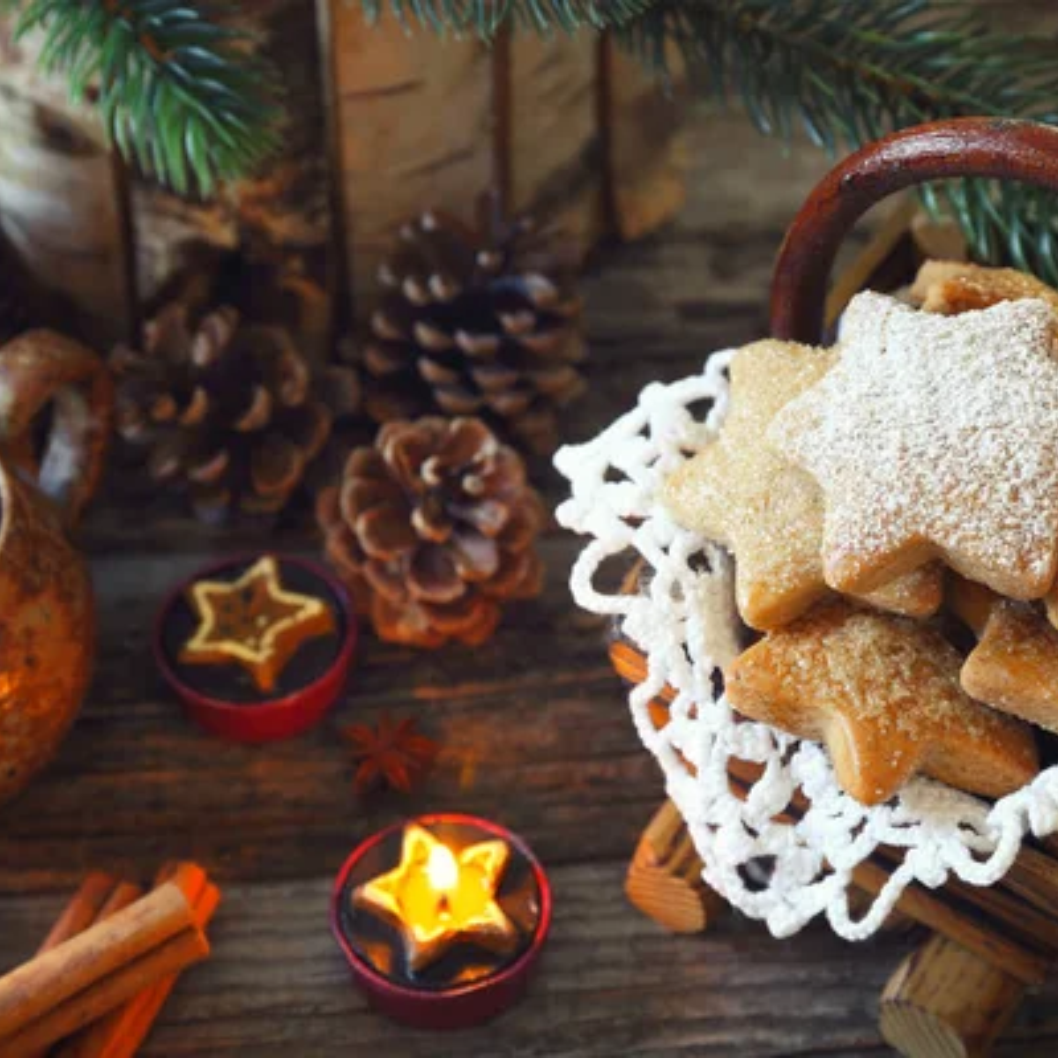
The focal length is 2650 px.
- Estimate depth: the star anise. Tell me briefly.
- 56.5 centimetres.
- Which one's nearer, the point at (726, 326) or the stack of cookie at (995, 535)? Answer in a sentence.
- That would be the stack of cookie at (995, 535).
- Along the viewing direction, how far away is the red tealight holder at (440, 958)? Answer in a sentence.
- I'd say 51.8 centimetres.
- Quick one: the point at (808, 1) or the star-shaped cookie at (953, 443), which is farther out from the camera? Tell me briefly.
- Farther: the point at (808, 1)
